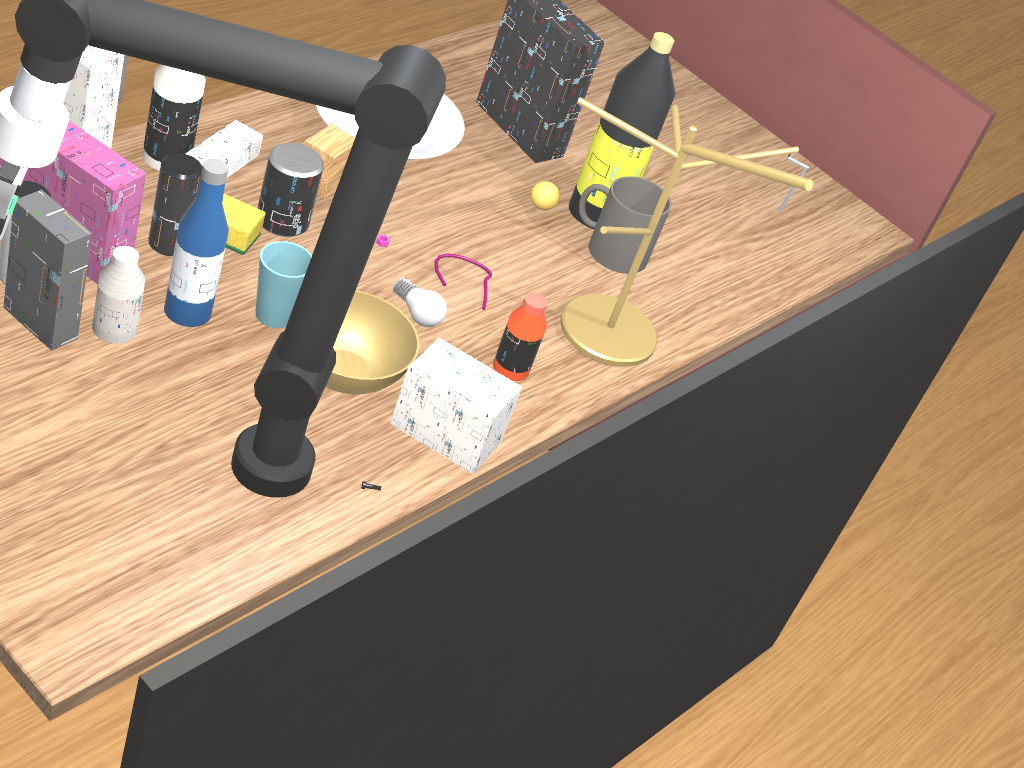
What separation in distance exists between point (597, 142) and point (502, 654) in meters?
0.768

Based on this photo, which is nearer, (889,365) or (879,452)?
(889,365)

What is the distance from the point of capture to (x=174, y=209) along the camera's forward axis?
2.152 m

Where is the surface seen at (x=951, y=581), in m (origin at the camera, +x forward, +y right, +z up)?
(3.572, 0.928, -0.417)

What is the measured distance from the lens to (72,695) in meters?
1.694

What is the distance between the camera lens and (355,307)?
85.39 inches

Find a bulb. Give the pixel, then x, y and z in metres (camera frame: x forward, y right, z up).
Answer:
(421, 303), at (2.214, -0.118, 0.105)

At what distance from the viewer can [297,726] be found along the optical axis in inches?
70.47

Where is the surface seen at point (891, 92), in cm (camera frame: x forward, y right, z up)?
(266.8, 59.9, 46.0)

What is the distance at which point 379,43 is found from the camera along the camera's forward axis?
4.488 metres

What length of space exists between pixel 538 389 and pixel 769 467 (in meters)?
0.428

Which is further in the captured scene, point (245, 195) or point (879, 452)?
point (879, 452)

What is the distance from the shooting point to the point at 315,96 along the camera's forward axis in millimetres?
1619

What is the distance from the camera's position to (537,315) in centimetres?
215.4

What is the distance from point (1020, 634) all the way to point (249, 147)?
201.3cm

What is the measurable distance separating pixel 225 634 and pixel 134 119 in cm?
262.3

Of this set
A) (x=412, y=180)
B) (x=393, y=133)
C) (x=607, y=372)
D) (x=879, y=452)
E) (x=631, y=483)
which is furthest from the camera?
(x=879, y=452)

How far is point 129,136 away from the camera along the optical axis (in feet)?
7.773
